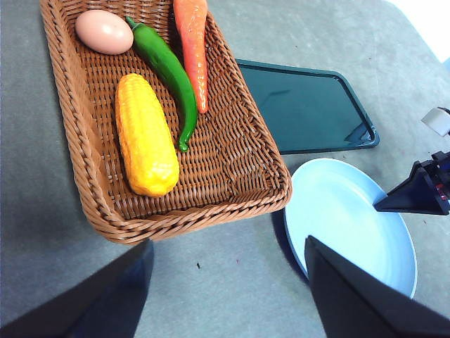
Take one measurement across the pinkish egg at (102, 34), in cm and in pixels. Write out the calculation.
Actual span ≈ 4.5 cm
Edges: (96, 51), (111, 13)
Span in pixels = √((111 - 96)² + (51 - 13)²) = 41 px
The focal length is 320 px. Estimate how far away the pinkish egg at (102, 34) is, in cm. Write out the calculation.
Depth = focal length × actual span / span in pixels = 320 × 4.5 / 41 = 35.1 cm
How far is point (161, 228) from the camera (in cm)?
24.6
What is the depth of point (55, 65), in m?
0.28
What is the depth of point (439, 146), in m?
0.68
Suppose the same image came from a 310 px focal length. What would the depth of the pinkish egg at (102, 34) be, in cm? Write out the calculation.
Depth = focal length × actual span / span in pixels = 310 × 4.5 / 41 = 34.0 cm
